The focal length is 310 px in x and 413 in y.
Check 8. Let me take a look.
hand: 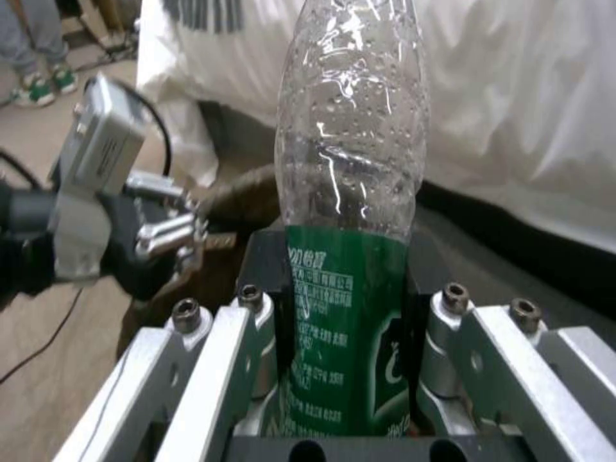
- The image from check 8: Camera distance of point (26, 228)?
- 0.191m
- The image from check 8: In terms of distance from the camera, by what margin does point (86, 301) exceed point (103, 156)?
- 0.633m
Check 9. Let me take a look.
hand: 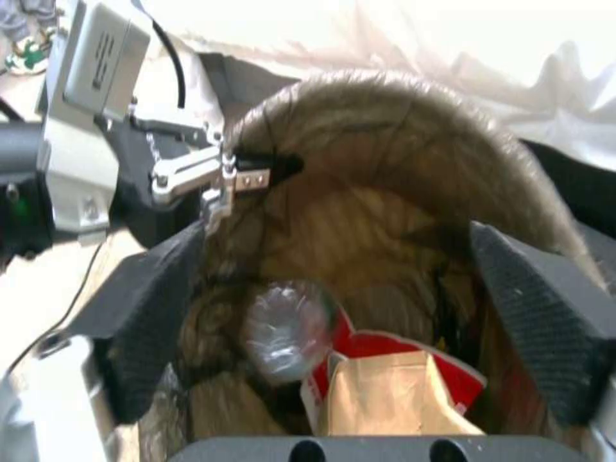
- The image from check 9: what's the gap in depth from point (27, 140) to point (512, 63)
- 0.180m
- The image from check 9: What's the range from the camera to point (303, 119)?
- 0.236m
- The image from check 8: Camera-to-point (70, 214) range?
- 0.212m
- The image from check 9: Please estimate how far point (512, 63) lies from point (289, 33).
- 0.417m
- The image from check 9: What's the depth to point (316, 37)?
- 0.577m
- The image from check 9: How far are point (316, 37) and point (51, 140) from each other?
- 0.497m
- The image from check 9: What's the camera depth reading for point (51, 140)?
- 0.164m
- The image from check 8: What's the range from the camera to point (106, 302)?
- 0.838m
